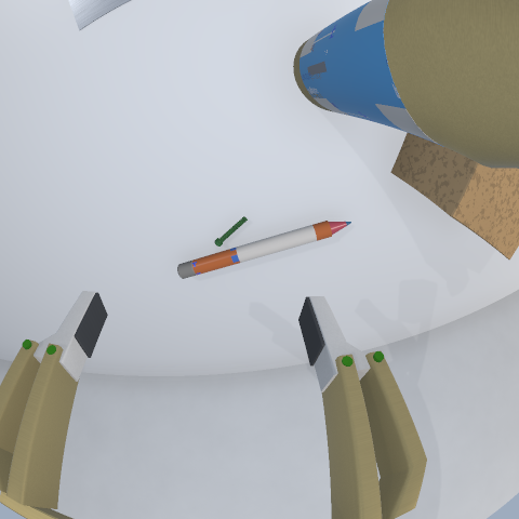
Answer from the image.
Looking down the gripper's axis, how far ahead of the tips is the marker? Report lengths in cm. The marker is 6.9 centimetres ahead.
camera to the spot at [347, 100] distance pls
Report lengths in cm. That's 7.3 centimetres.
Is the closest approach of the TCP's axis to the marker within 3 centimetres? No
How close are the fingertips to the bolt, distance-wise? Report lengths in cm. The gap is 7.8 centimetres.
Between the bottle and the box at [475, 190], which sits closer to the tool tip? I'd say the bottle.
